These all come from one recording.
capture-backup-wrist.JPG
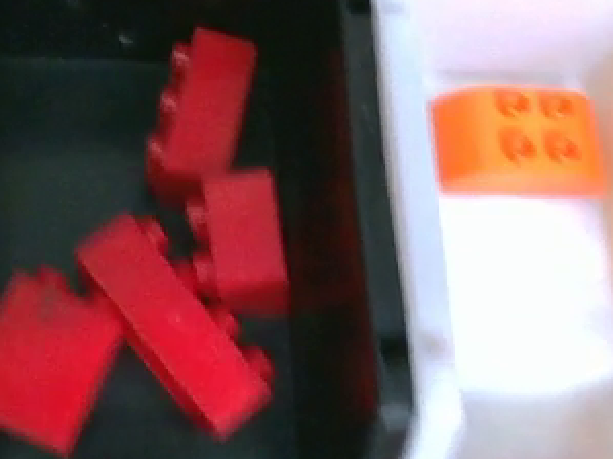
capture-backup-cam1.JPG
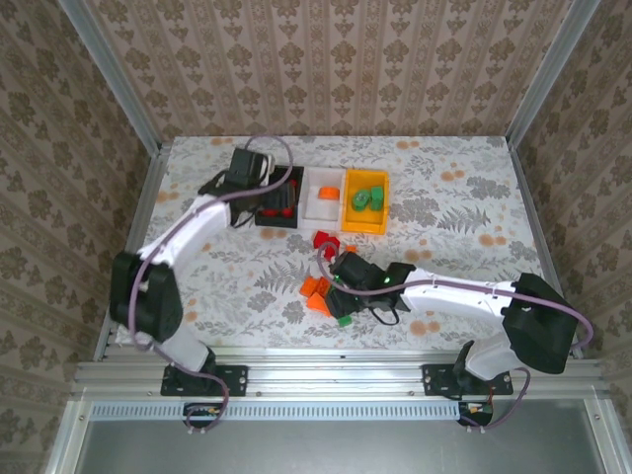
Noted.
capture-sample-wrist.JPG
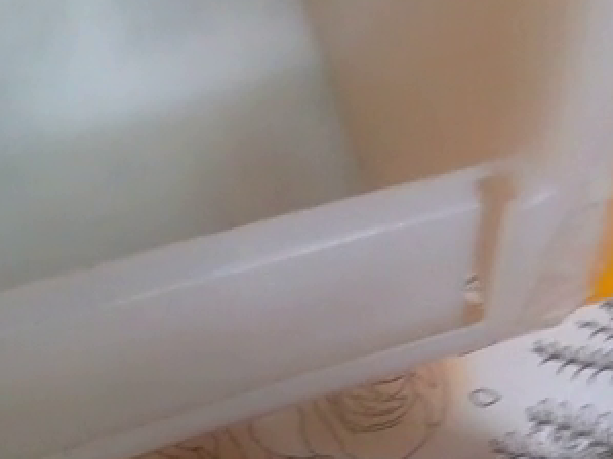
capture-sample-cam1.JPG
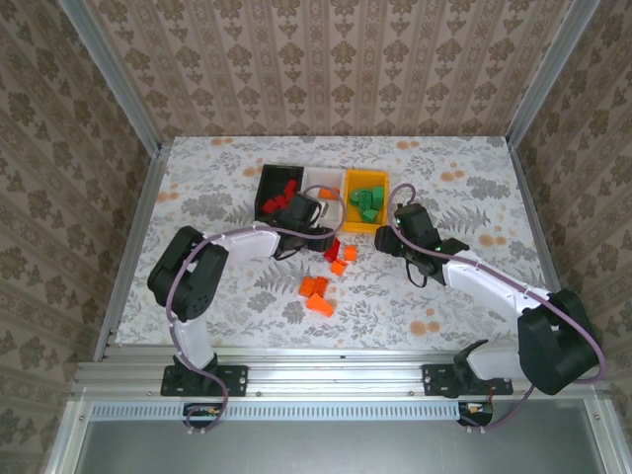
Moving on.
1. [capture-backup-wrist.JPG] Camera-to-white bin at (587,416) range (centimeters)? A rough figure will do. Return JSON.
{"result_cm": 27}
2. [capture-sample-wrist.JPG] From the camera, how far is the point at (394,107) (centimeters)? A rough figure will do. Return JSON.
{"result_cm": 12}
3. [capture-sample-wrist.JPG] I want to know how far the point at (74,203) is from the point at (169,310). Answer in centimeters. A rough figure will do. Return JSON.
{"result_cm": 5}
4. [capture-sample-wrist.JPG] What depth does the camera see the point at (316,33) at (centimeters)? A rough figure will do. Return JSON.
{"result_cm": 14}
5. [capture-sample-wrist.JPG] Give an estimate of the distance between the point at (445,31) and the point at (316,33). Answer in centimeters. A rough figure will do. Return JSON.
{"result_cm": 4}
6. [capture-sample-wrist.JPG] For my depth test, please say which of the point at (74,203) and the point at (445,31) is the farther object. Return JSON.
{"result": "point at (74,203)"}
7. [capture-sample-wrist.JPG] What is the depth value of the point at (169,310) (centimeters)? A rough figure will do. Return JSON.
{"result_cm": 9}
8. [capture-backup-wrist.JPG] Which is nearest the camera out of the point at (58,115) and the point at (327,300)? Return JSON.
{"result": "point at (327,300)"}
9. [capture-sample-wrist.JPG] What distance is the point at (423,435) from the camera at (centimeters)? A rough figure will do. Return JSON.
{"result_cm": 13}
